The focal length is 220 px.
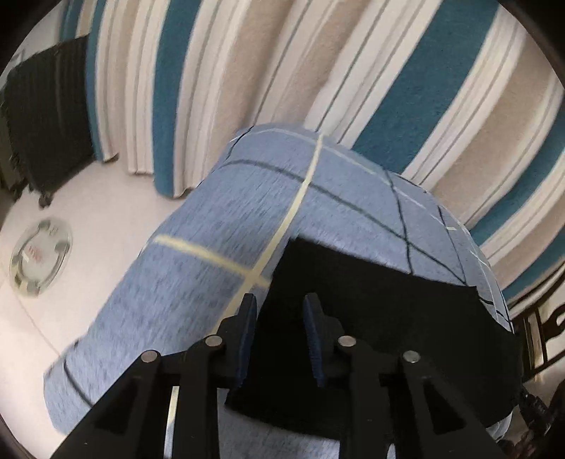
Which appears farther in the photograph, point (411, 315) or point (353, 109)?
point (353, 109)

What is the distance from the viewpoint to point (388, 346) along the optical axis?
0.159 metres

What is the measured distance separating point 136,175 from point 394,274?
0.960 metres

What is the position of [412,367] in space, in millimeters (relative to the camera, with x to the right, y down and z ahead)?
(47, 44, 57)

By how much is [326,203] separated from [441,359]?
9.02 inches

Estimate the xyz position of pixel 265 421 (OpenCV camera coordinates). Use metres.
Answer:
(-0.009, 0.113, 0.103)

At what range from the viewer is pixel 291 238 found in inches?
7.99

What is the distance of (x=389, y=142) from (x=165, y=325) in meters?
0.552

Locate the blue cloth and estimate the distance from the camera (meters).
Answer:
[212,265], 0.164 meters

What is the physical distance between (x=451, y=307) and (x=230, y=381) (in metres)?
0.283

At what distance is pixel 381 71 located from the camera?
34.3cm

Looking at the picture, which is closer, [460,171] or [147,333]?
[147,333]

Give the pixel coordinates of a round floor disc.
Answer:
(41, 261)

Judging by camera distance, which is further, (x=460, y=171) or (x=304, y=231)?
(x=460, y=171)

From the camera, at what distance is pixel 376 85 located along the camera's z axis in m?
0.374

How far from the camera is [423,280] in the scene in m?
0.225

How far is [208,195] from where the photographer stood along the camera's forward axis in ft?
0.736

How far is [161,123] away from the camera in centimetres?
48.3

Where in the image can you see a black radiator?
(46, 124)

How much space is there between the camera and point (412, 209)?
0.345 meters

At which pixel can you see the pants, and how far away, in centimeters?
[371,318], 17.2 centimeters
